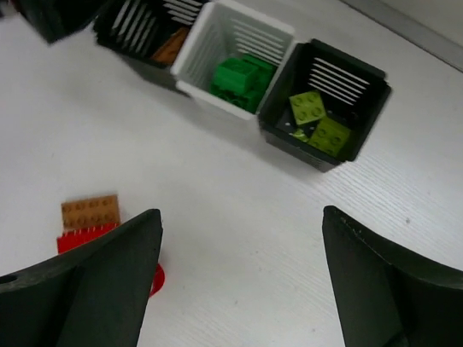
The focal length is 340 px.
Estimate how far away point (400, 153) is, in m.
0.366
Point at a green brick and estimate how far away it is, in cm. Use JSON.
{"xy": [307, 106], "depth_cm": 35.3}
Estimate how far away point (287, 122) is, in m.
0.374
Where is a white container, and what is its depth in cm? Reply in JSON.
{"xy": [228, 30], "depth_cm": 32.6}
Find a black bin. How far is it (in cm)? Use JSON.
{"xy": [353, 88], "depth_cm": 31.2}
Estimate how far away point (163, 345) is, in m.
0.368
